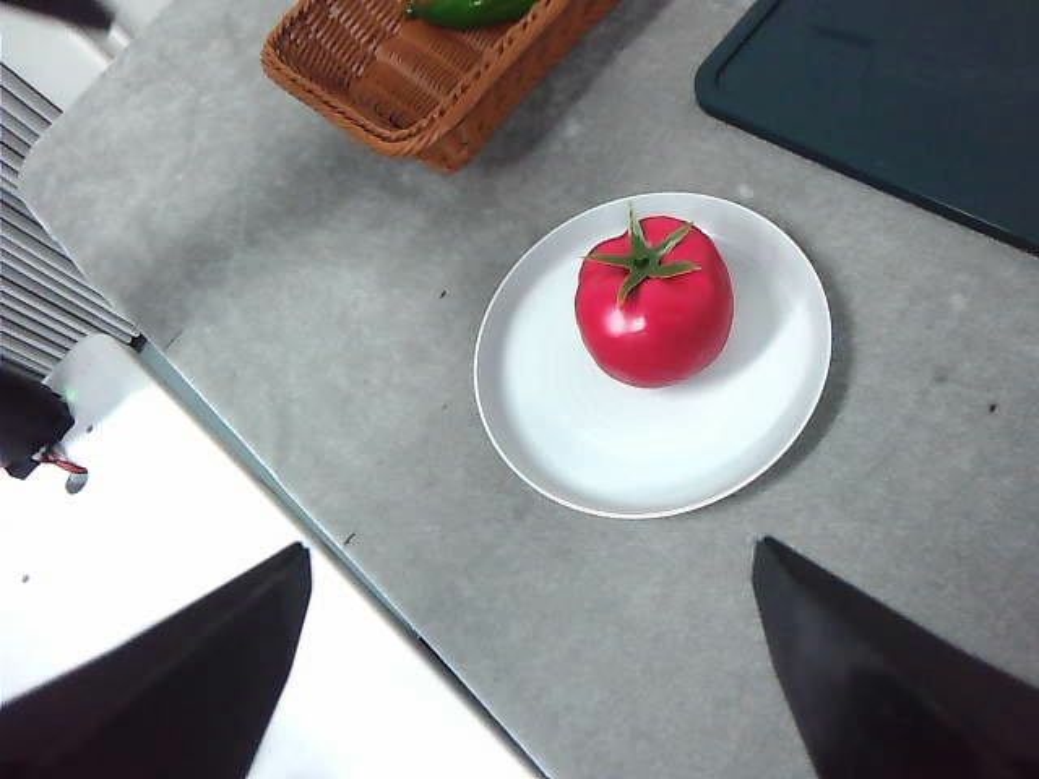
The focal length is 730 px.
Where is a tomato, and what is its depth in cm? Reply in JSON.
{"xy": [655, 288], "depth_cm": 33.9}
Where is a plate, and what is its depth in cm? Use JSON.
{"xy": [601, 445], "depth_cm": 38.2}
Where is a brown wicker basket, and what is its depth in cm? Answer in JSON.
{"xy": [413, 88], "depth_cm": 52.8}
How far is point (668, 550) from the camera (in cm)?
35.3
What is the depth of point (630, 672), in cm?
33.8
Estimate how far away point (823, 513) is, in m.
0.34
